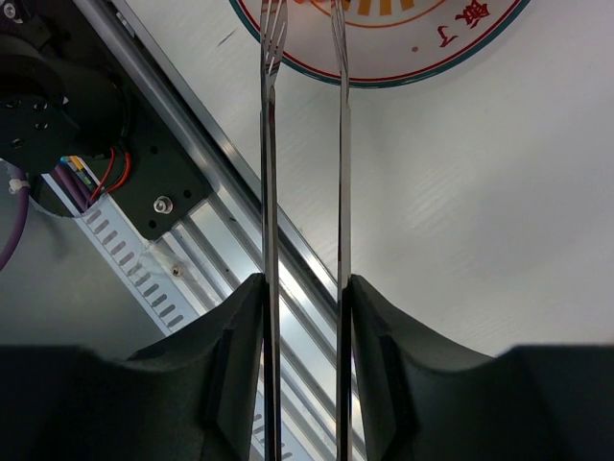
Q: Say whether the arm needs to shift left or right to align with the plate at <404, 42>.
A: Right, that's it.
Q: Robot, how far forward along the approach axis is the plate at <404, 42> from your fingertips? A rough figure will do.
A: Around 15 centimetres forward.
